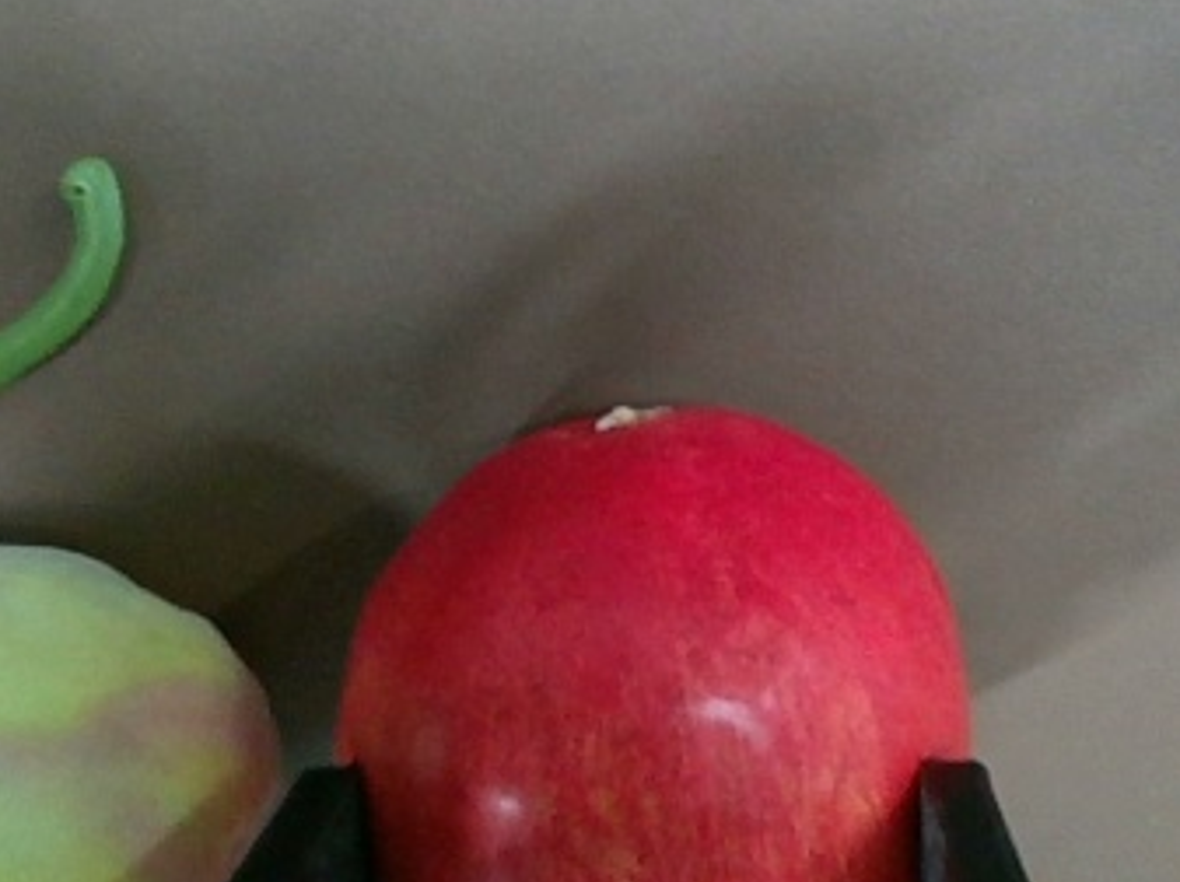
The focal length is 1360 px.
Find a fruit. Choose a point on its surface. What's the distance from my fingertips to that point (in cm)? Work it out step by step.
Where the fingertips would meet: at (644, 820), depth: about 16.4 cm
Fruit: at (660, 680), depth: about 13.1 cm
Ahead = object depth - fingertip depth = 13.1 - 16.4 = -3.3 cm
Right of the fingertips: about 0.4 cm
Down from the fingertips: about -2.6 cm
Total distance = sqrt(ahead^2 + right^2 + down^2) = sqrt((-3.3)^2 + 0.4^2 + (-2.6)^2) = 4.2 cm
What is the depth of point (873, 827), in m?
0.14
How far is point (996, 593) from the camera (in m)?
0.20
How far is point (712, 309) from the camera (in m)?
0.18
